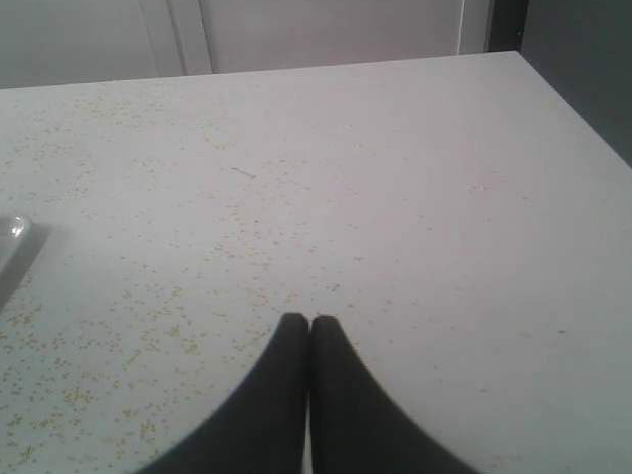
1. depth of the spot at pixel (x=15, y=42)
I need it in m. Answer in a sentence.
The spot at pixel (x=15, y=42) appears at a camera distance of 0.800 metres.
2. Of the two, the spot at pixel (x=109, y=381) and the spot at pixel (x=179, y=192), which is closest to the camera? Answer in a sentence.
Of the spot at pixel (x=179, y=192) and the spot at pixel (x=109, y=381), the one nearer the lens is the spot at pixel (x=109, y=381).
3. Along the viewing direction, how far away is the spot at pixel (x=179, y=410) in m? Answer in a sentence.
Looking through the camera, the spot at pixel (x=179, y=410) is about 0.287 metres away.
